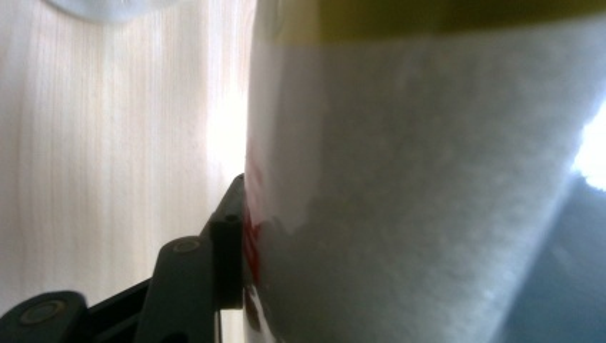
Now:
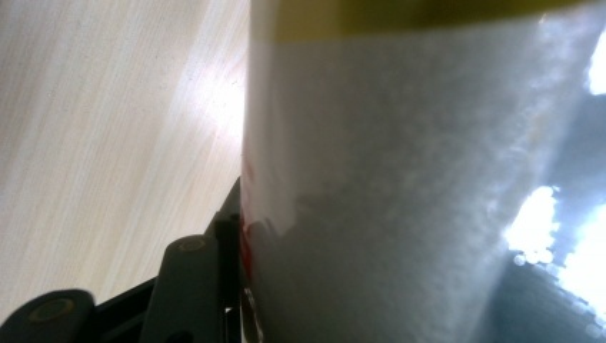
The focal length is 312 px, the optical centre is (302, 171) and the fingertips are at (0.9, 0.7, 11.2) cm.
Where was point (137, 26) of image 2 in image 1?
[157, 102]
